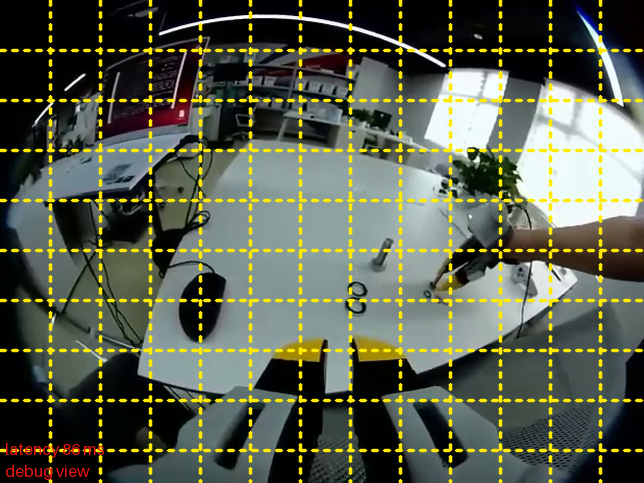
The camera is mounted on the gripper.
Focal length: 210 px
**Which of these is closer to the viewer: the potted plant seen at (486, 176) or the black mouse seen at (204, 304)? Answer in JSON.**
{"answer": "black mouse"}

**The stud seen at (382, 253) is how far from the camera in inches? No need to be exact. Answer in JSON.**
{"answer_in": 16}

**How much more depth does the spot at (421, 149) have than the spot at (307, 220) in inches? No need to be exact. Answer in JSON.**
{"answer_in": 89}

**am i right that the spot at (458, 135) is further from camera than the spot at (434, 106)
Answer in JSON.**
{"answer": false}

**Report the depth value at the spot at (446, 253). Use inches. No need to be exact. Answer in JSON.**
{"answer_in": 21}

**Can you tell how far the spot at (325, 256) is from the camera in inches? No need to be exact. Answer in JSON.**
{"answer_in": 16}

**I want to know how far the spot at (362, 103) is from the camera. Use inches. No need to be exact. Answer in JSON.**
{"answer_in": 181}

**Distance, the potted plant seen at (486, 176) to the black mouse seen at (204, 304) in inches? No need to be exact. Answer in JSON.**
{"answer_in": 46}

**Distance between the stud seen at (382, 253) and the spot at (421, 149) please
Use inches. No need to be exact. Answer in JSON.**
{"answer_in": 119}

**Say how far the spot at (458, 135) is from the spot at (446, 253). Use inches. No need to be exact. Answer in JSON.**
{"answer_in": 151}

